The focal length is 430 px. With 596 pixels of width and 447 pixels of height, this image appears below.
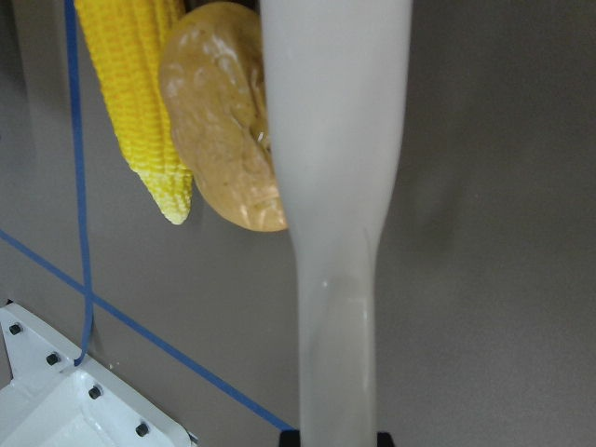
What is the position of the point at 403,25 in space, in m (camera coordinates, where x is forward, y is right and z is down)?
(0.111, 0.027, -0.051)

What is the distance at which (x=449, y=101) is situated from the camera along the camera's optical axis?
169 mm

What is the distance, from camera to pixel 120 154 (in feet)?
0.93

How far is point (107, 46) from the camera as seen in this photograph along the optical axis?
0.19m

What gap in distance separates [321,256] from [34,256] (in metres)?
0.38

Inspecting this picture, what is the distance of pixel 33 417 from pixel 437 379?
0.35 metres

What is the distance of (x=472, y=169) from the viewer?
17.3 centimetres

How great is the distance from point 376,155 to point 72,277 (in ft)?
1.14

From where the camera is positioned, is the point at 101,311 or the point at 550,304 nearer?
the point at 550,304

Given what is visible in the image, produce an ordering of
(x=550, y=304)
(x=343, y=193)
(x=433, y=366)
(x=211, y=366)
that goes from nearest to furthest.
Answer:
(x=343, y=193) < (x=550, y=304) < (x=433, y=366) < (x=211, y=366)

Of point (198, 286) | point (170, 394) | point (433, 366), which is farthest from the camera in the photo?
point (170, 394)

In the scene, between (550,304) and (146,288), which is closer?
(550,304)

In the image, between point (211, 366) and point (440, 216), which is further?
point (211, 366)

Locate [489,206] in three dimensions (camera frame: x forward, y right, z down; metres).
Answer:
(0.175, 0.077, -0.006)

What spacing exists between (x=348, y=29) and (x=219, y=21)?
72mm

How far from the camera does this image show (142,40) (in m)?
0.19

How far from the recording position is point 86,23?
0.19 meters

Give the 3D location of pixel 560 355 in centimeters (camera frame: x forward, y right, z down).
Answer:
(18.2, 11.1, 5.7)

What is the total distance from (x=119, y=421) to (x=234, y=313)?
0.20m

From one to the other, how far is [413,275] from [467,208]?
43mm

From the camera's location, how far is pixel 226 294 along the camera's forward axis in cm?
27.8

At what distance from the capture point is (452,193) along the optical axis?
0.18 m

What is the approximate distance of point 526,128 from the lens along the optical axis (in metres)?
0.16
